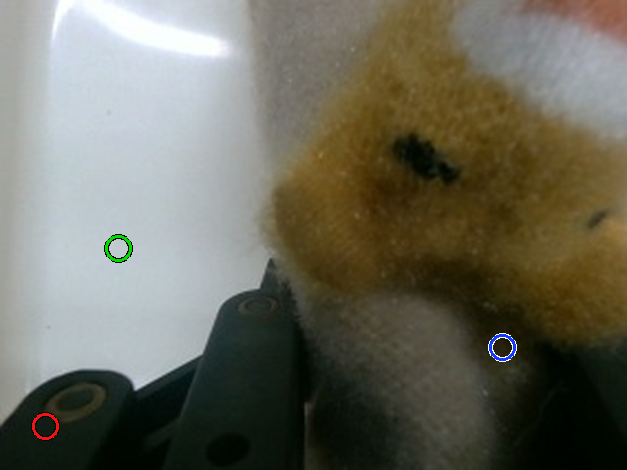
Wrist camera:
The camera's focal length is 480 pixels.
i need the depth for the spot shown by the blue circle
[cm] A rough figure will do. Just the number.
6
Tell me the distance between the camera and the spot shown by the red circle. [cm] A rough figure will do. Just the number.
6
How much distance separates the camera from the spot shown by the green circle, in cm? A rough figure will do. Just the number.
16
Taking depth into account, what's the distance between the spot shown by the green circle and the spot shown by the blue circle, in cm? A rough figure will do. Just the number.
13
